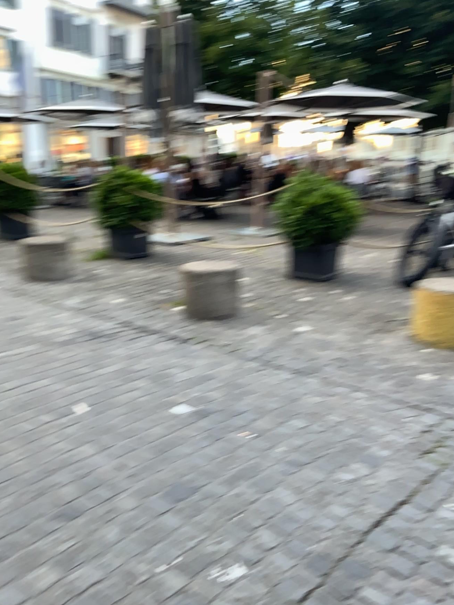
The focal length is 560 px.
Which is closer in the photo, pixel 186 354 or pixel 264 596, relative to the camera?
pixel 264 596

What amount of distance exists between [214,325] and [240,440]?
188 cm

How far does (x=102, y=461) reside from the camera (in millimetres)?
2369

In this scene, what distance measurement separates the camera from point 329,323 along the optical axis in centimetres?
431

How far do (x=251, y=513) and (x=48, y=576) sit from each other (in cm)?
72

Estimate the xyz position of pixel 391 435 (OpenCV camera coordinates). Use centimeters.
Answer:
(77, 62, 260)

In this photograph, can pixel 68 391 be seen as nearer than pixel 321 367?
Yes

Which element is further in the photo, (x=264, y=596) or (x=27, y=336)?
(x=27, y=336)

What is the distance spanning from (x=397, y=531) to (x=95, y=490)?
3.70 ft

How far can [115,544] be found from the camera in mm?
1862

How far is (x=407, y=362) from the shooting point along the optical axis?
358cm

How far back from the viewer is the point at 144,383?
3270mm

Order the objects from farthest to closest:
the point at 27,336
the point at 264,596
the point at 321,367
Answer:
the point at 27,336
the point at 321,367
the point at 264,596

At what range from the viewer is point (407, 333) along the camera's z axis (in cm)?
410

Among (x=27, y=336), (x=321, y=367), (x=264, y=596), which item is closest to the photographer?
(x=264, y=596)

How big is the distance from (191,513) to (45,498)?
0.57m

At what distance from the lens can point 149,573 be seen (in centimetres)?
173

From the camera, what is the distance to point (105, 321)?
456 centimetres

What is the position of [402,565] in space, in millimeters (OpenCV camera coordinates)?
(555, 834, 1767)

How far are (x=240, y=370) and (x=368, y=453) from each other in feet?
4.04

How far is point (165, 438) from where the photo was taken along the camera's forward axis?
2579 millimetres

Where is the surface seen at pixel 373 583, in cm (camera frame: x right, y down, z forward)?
(45, 86, 170)

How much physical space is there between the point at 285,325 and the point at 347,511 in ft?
7.61
